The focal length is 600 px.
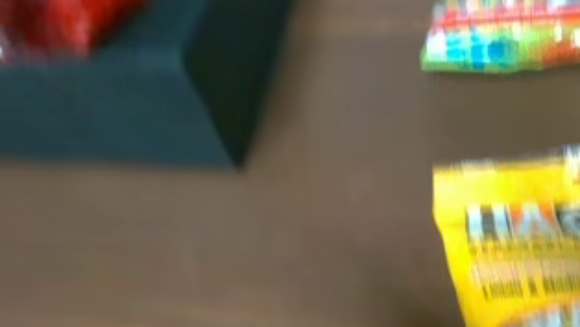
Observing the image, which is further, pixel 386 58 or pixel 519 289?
pixel 386 58

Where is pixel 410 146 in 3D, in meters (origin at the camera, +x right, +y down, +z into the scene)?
(0.061, -0.008, 0.294)

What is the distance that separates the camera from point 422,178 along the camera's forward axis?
0.924ft

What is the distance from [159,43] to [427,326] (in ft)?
0.77

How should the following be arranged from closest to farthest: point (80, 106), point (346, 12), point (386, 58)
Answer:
point (80, 106), point (386, 58), point (346, 12)

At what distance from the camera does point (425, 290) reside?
0.25 meters

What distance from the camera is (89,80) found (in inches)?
10.39

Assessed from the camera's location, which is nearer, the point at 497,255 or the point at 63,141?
the point at 497,255

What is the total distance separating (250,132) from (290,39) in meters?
0.07

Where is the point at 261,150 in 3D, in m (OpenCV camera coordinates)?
(-0.013, -0.006, 0.313)

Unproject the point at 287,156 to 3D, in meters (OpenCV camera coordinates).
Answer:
(0.000, -0.003, 0.308)

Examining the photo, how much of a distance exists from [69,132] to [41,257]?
6.2cm

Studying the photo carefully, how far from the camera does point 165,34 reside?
381 millimetres

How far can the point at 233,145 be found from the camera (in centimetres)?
29.6

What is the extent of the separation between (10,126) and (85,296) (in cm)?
9.0

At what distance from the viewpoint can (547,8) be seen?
29.2cm

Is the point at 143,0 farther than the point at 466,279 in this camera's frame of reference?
Yes

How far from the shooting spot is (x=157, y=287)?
11.01 inches

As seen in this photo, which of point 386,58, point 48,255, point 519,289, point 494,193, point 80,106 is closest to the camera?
point 519,289

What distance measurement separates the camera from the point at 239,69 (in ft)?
0.98

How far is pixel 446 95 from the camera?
309 mm

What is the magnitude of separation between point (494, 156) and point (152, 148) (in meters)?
0.16

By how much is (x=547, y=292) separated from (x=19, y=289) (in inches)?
9.33
